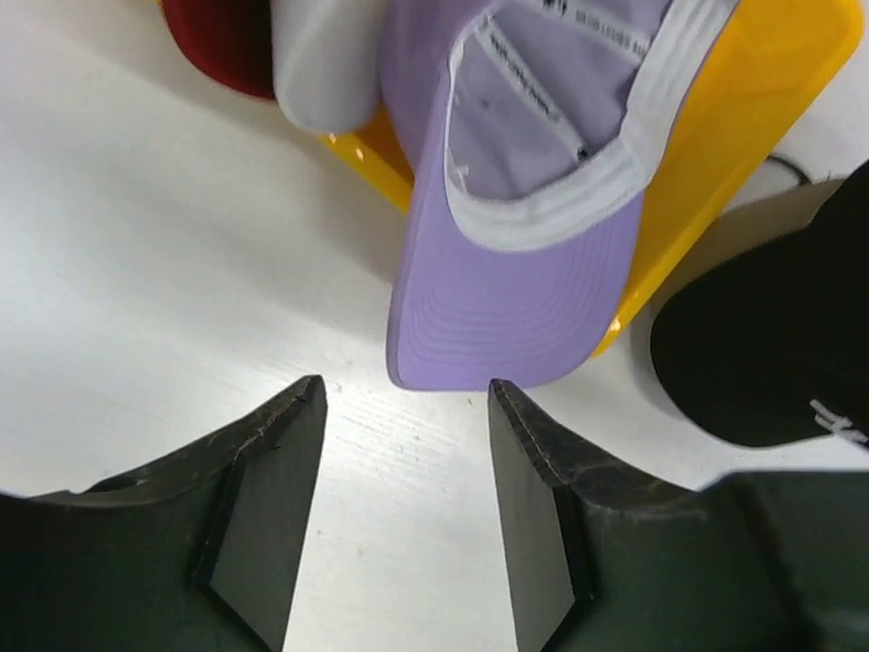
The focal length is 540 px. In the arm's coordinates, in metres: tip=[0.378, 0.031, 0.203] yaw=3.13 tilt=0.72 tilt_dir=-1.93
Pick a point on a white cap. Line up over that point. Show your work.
White cap: pixel (319, 61)
Going straight down, the gripper lands at: (330, 297)
Error right in the picture ≈ -0.014 m
Error up in the picture ≈ 0.098 m
Picture right, in the arm's axes = (cos(yaw), sin(yaw)) = (cos(3.13), sin(3.13)) = (-1.000, 0.012)
Picture up, in the arm's axes = (-sin(yaw), cos(yaw)) = (-0.012, -1.000)
Move = error right × picture right + error up × picture up = -0.014 × (-1.000, 0.012) + 0.098 × (-0.012, -1.000) = (0.013, -0.098) m
New position = tip + move = (0.378, 0.031) + (0.013, -0.098) = (0.391, -0.067) m
Length of the move = √(0.013² + (-0.098)²) = 0.099 m
Lined up before the move (within 0.02 m)? 0.099 ≥ 0.02, so no
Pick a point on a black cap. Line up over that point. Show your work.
Black cap: pixel (774, 340)
Going straight down, the gripper lands at: (330, 297)
Error right in the picture ≈ 0.221 m
Error up in the picture ≈ -0.016 m
Picture right, in the arm's axes = (cos(yaw), sin(yaw)) = (cos(3.13), sin(3.13)) = (-1.000, 0.012)
Picture up, in the arm's axes = (-sin(yaw), cos(yaw)) = (-0.012, -1.000)
Move = error right × picture right + error up × picture up = 0.221 × (-1.000, 0.012) + (-0.016) × (-0.012, -1.000) = (-0.221, 0.019) m
New position = tip + move = (0.378, 0.031) + (-0.221, 0.019) = (0.157, 0.050) m
Length of the move = √((-0.221)² + 0.019²) = 0.222 m
Lined up before the move (within 0.02 m)? 0.222 ≥ 0.02, so no
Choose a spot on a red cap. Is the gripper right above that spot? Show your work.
Red cap: pixel (217, 48)
Going straight down, the gripper lands at: (330, 297)
Error right in the picture ≈ -0.046 m
Error up in the picture ≈ 0.102 m
Picture right, in the arm's axes = (cos(yaw), sin(yaw)) = (cos(3.13), sin(3.13)) = (-1.000, 0.012)
Picture up, in the arm's axes = (-sin(yaw), cos(yaw)) = (-0.012, -1.000)
Move = error right × picture right + error up × picture up = -0.046 × (-1.000, 0.012) + 0.102 × (-0.012, -1.000) = (0.045, -0.103) m
New position = tip + move = (0.378, 0.031) + (0.045, -0.103) = (0.423, -0.072) m
Length of the move = √(0.045² + (-0.103)²) = 0.112 m
Lined up (within 0.02 m)? 0.112 ≥ 0.02, so no
